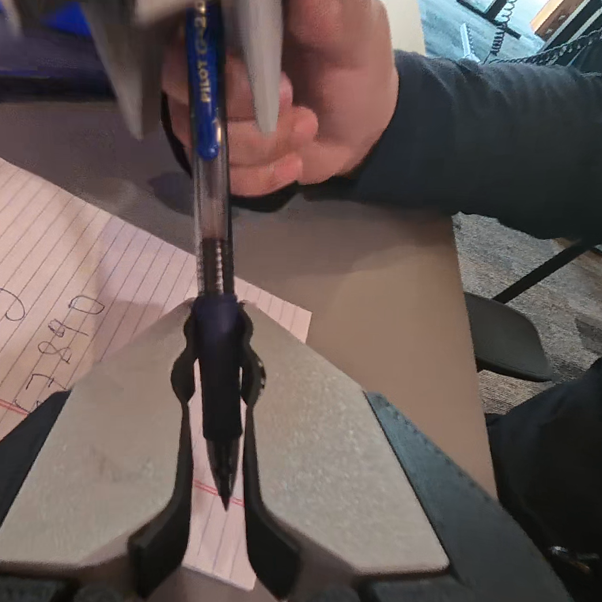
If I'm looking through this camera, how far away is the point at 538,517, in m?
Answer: About 0.331 meters.
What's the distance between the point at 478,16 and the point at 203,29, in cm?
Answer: About 420.2 centimeters.
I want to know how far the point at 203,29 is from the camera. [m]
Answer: About 0.116 meters.
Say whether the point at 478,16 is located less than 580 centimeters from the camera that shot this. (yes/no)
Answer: Yes.
